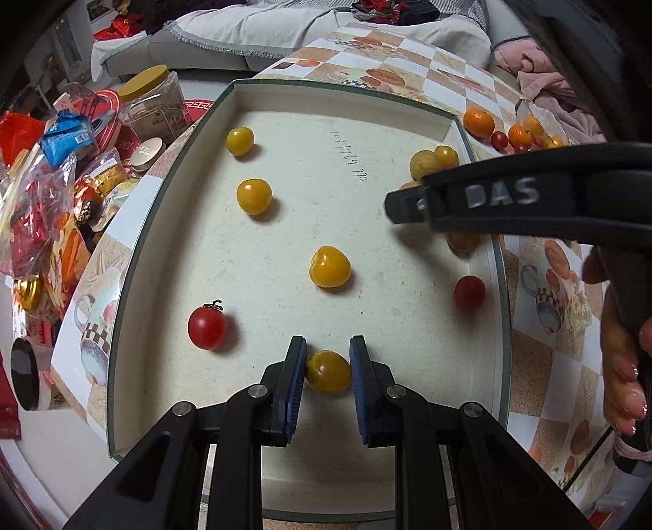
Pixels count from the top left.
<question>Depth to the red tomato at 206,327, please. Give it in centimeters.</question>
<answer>10.9 centimeters.</answer>
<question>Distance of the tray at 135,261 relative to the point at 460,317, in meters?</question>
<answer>0.195 meters.</answer>
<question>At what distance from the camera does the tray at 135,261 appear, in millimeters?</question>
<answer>104 millimeters.</answer>
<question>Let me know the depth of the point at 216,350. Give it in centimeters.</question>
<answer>12.4 centimeters.</answer>
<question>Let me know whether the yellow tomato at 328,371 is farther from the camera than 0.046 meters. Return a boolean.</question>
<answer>True</answer>
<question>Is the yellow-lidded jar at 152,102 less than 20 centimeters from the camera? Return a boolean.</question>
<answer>False</answer>
